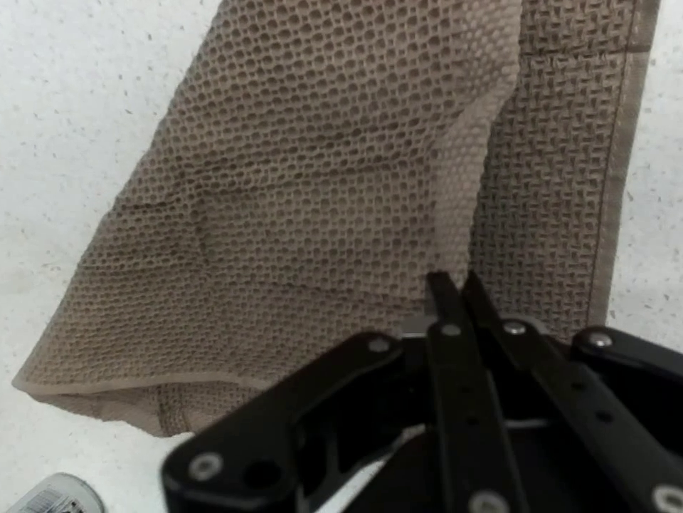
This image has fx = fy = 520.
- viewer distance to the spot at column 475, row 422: 87 mm
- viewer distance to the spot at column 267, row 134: 197 mm
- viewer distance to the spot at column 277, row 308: 218 mm
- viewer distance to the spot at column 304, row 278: 208 mm
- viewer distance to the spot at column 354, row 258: 196 mm
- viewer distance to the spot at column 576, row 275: 206 mm
